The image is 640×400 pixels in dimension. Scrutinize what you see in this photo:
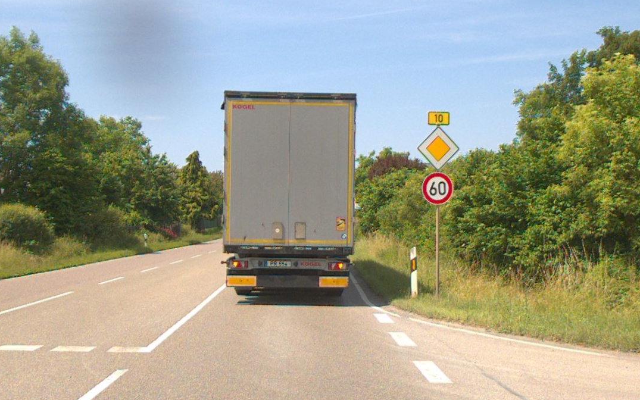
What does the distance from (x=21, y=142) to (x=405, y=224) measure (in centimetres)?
1870

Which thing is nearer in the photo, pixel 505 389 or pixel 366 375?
pixel 505 389

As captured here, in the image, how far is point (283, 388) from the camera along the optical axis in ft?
30.2

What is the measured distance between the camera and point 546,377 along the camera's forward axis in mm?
9935

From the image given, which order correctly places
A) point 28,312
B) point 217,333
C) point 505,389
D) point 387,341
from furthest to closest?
point 28,312 → point 217,333 → point 387,341 → point 505,389

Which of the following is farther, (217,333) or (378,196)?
(378,196)

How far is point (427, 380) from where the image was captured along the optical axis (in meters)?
9.80

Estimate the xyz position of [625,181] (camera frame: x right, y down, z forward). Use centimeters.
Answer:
(672, -39, 2120)

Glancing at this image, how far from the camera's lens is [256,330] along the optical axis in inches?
560

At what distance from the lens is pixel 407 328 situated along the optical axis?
14536 mm

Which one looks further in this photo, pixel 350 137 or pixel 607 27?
pixel 607 27

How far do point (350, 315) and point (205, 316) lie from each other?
248 centimetres

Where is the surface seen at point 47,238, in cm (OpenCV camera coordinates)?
(-1274, 172, 4482)

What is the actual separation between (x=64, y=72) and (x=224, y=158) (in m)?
33.4

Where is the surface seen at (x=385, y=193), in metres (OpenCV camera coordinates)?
(3.79, -0.35, 55.88)

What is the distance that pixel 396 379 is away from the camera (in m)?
9.74

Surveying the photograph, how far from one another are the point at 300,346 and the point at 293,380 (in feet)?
8.71

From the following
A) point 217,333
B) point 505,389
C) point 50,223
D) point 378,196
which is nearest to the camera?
point 505,389

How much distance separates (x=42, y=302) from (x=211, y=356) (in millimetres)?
8556

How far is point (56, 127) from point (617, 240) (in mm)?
33714

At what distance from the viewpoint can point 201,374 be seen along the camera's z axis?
1001cm

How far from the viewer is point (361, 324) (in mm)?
15126

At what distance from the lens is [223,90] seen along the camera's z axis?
59.4ft
